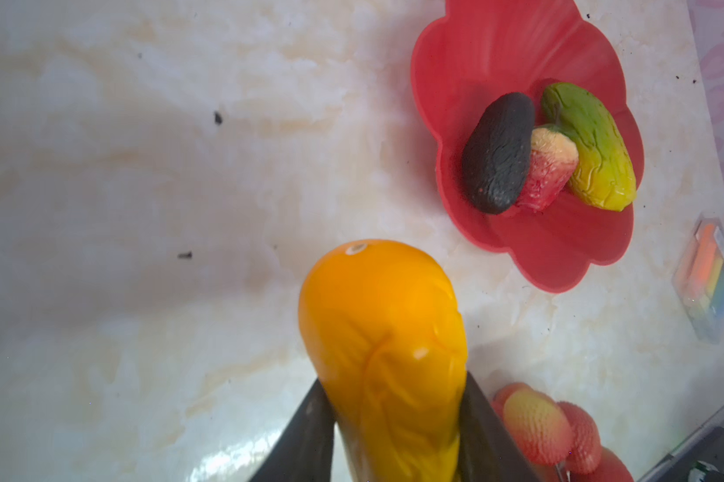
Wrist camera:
real length of the dark plastic avocado near (x=496, y=151) in centimeters? Tell me briefly.
I'd put the dark plastic avocado near (x=496, y=151) at 8.8 centimetres.
open gripper how much for the dark plastic avocado near (x=496, y=151) in centimeters? Tell me briefly.
Something like 5.0 centimetres.
Which of the bowl near (x=514, y=40) and the dark plastic avocado near (x=496, y=151) is at the greater distance from the camera? Tell me briefly.
The bowl is more distant.
